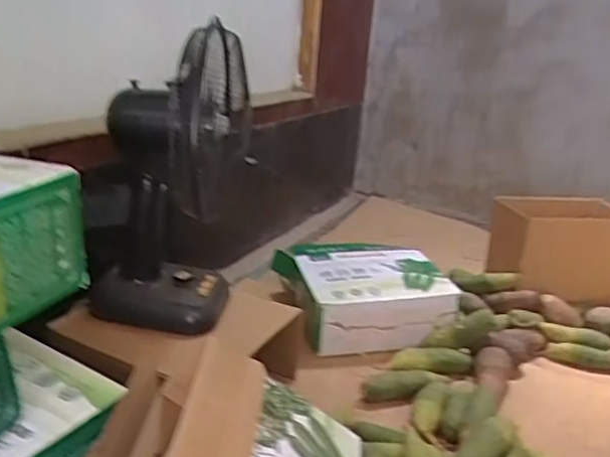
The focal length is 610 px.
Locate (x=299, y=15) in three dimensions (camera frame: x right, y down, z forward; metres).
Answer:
(-0.019, -0.805, 2.318)

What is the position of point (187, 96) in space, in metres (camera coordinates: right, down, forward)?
(-0.194, -0.218, 1.010)

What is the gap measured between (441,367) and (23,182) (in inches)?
40.58

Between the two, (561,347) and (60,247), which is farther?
(561,347)

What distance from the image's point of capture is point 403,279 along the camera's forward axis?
5.061 feet

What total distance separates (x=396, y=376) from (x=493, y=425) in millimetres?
269

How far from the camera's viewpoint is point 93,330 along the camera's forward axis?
3.676 feet

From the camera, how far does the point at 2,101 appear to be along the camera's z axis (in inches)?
49.75

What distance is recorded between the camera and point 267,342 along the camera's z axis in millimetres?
1268

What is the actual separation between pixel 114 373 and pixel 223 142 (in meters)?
0.44

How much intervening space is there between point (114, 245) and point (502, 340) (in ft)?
3.12

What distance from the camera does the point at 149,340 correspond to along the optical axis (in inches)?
43.02

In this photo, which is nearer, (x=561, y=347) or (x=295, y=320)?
(x=295, y=320)

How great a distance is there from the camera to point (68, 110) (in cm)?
123.9

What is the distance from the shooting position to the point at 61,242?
0.67 m

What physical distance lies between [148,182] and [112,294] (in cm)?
22.4

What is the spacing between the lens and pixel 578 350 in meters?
1.52

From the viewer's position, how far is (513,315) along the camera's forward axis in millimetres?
1521

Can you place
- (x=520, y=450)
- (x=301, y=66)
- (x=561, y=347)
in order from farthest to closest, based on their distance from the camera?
(x=301, y=66), (x=561, y=347), (x=520, y=450)

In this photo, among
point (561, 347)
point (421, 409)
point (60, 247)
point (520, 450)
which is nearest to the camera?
point (60, 247)

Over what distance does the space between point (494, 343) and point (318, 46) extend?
1.27 meters

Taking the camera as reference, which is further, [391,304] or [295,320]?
[391,304]

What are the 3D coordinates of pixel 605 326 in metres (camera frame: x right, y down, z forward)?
(0.801, 0.261, 1.621)
